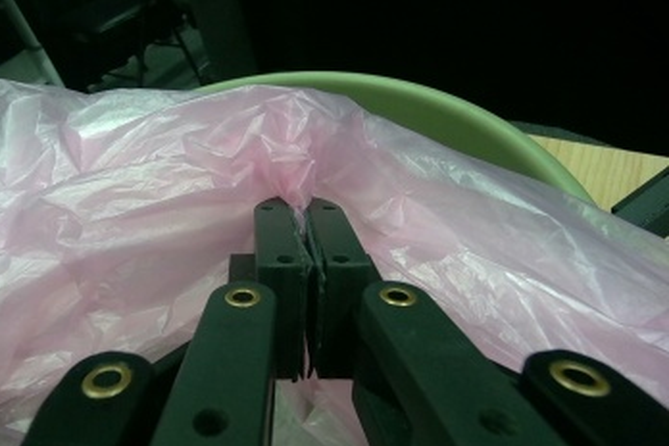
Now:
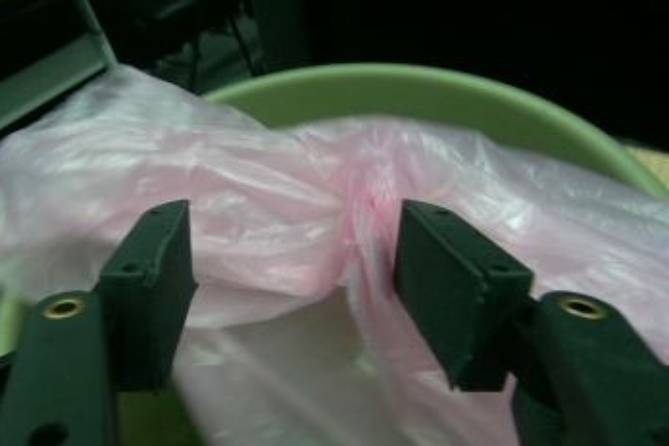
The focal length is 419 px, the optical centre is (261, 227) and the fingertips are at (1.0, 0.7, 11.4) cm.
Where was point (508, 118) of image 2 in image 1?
[435, 117]
